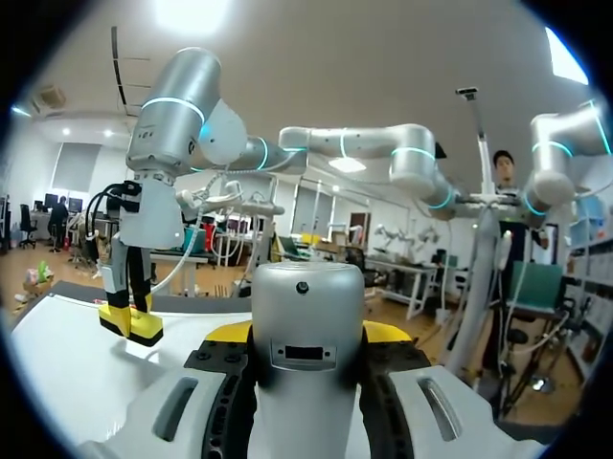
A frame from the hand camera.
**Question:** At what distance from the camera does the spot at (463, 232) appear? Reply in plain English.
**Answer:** From where the picture was taken, the spot at (463, 232) is about 3.49 meters away.

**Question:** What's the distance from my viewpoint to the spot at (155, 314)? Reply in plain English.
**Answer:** The camera is separated from the spot at (155, 314) by 0.31 meters.

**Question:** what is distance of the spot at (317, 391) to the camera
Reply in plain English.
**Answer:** Relative to the camera, the spot at (317, 391) sits at a depth of 0.07 meters.

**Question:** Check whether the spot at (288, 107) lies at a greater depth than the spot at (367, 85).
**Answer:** Yep.

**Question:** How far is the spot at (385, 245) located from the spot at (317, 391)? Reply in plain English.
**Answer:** Straight-line distance, the spot at (385, 245) to the spot at (317, 391): 3.53 meters.

